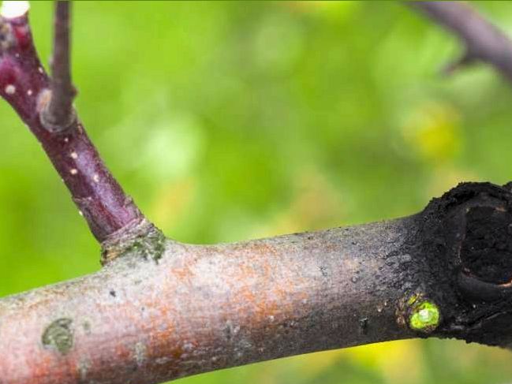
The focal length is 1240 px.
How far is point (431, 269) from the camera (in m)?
0.31
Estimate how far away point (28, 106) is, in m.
0.31
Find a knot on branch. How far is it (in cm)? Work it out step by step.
Position in the image: (491, 260)
Edges: (472, 341), (510, 184)
Size in the image = √((510 - 472)² + (341 - 184)²) = 162 px
Physical size ≈ 4.0 cm
Depth = focal length × physical size / size in the image = 1240 × 4.0 / 162 = 30.6 cm
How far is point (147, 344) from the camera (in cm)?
30.2
